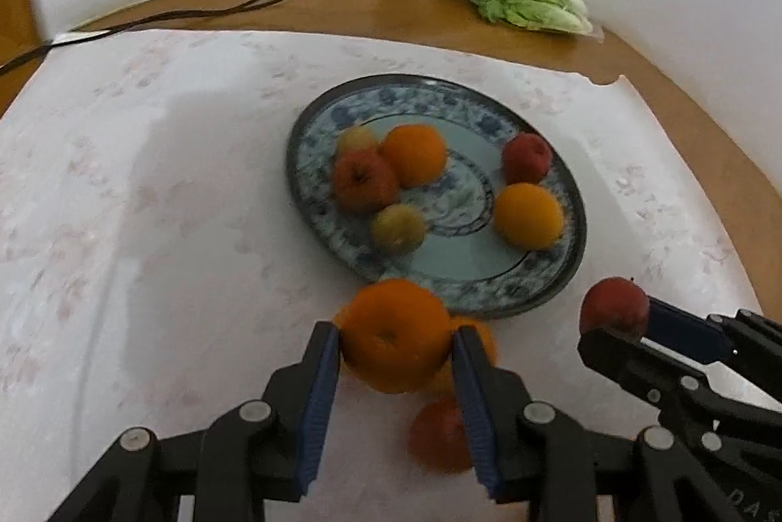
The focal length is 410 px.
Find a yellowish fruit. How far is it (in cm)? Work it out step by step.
Pixel: (399, 227)
Endpoints: (371, 229), (427, 229)
Apparent size = 427 − 371 = 56 px
Actual size ≈ 2.5 cm
Distance from the camera = focal length × actual size / apparent size = 410 × 2.5 / 56 = 18.3 cm
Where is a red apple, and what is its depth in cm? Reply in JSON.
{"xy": [528, 156], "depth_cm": 22.4}
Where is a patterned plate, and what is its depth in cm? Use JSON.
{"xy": [466, 263], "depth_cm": 20.2}
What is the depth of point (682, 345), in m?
0.141
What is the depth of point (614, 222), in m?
0.255
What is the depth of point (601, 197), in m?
0.267
